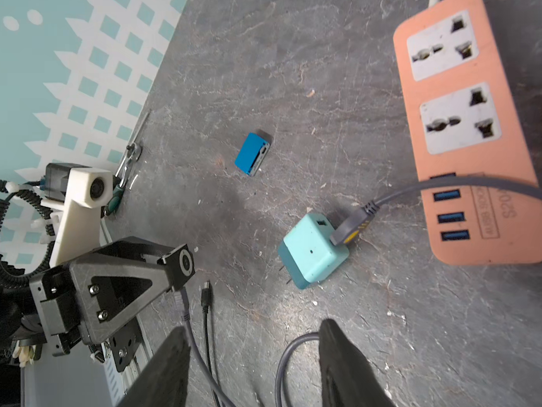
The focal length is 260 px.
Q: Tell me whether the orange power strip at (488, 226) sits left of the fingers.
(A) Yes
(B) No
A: B
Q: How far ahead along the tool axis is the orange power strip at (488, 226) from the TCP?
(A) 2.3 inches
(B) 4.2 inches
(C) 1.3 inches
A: A
